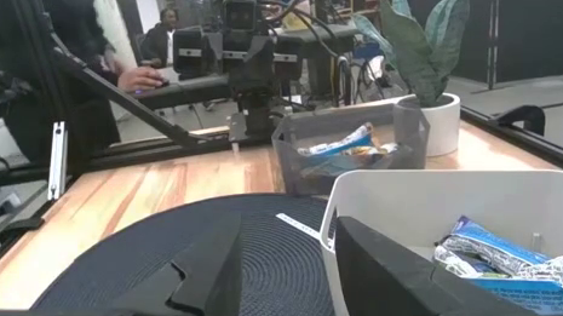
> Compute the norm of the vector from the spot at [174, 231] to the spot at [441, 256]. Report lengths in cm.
30.8 cm
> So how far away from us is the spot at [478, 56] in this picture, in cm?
331.7 cm
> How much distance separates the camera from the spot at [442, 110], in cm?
58.0 cm
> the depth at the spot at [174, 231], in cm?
48.9 cm
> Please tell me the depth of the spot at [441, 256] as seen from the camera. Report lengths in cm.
33.7 cm
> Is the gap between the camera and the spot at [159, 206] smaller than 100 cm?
yes
